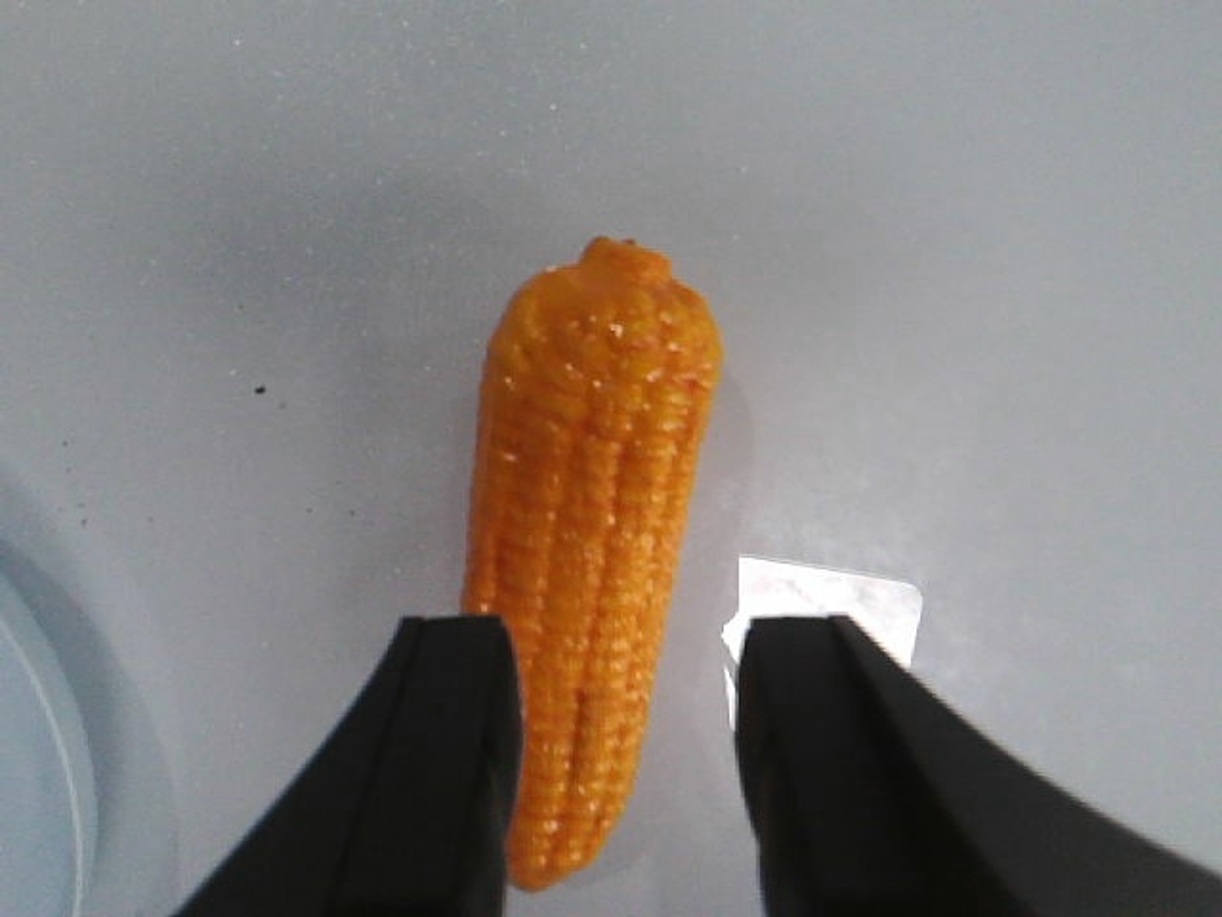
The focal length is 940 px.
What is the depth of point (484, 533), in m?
0.182
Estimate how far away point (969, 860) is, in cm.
7.3
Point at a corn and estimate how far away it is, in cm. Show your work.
Pixel: (604, 352)
Edges: (469, 543), (671, 584)
Apparent size = sqrt((671 - 469)^2 + (584 - 543)^2) = 206 px
Physical size ≈ 4.1 cm
Distance = focal length * physical size / apparent size = 940 * 4.1 / 206 = 18.7 cm
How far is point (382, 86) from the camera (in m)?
0.210
